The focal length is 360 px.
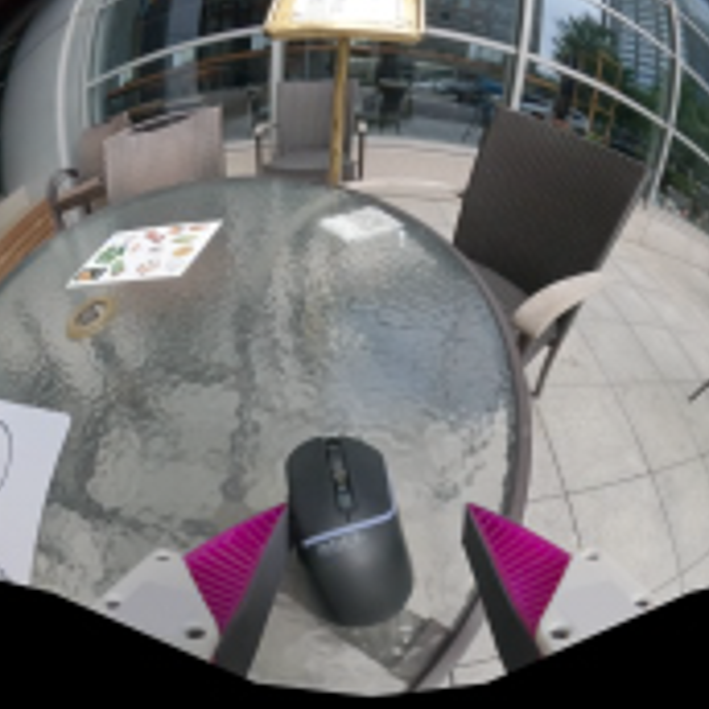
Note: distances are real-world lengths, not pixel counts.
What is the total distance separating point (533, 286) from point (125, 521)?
1.072 metres

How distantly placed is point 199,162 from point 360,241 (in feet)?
3.525

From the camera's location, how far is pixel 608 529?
0.854 metres

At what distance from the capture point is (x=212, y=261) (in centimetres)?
40.6

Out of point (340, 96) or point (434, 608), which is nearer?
point (434, 608)

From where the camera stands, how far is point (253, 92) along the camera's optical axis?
7.106 feet

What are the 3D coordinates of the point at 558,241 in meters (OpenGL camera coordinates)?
(0.548, 0.315, -0.832)

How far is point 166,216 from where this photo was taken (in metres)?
0.518

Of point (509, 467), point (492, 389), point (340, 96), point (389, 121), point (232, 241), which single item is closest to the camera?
point (509, 467)

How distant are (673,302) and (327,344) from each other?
2.977 metres

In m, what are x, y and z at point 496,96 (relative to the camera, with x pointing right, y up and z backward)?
(1.085, 2.064, -2.128)

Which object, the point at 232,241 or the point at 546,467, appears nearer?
the point at 232,241

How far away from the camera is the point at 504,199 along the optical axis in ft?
3.020

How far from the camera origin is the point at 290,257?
41.0cm

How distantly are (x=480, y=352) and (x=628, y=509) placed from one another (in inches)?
45.48

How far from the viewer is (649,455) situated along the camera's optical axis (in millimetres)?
1037

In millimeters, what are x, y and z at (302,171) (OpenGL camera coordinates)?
(-292, 1013, -1796)

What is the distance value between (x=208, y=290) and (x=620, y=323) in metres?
2.111

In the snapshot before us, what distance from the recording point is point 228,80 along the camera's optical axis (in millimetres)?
2197

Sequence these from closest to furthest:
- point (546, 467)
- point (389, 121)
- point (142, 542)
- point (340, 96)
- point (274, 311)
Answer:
point (142, 542) < point (274, 311) < point (340, 96) < point (546, 467) < point (389, 121)

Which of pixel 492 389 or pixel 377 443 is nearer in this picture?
pixel 377 443

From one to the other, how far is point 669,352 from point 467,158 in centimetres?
201.4

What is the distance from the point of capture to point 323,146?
2.124 metres
